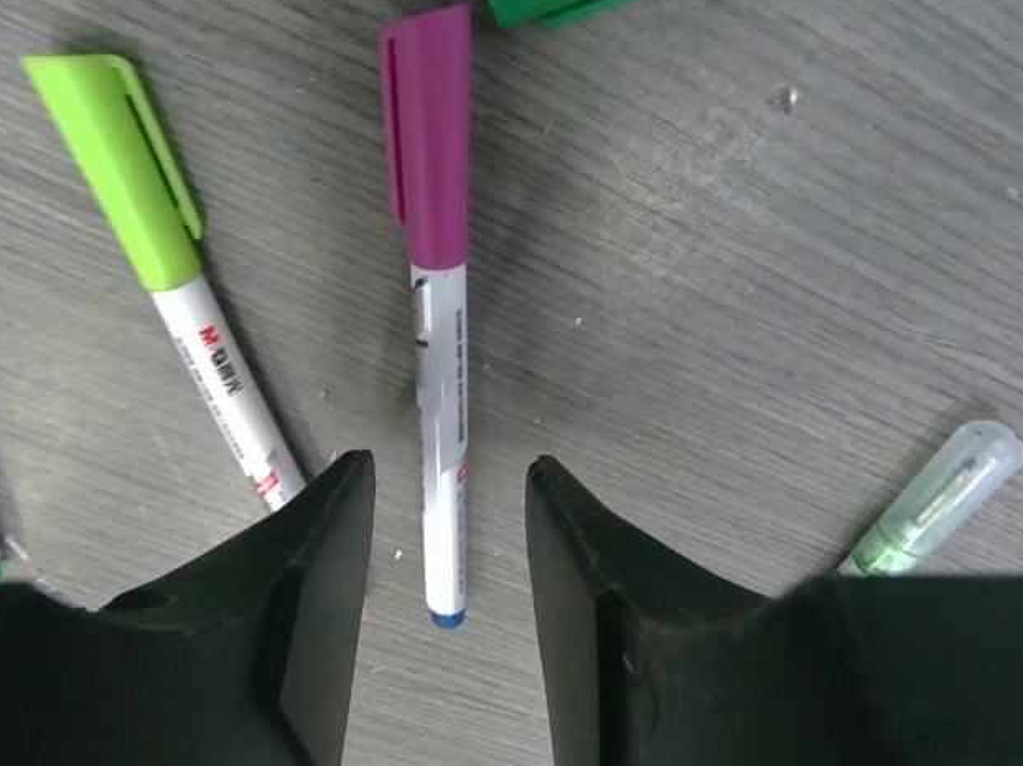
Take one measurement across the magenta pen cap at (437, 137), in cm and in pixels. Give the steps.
Real size ≈ 1.3 cm
Endpoints: (386, 137), (468, 137)
Size in pixels = 468 - 386 = 82 px
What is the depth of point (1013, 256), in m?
0.13
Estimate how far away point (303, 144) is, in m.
0.12
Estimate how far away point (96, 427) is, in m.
0.16
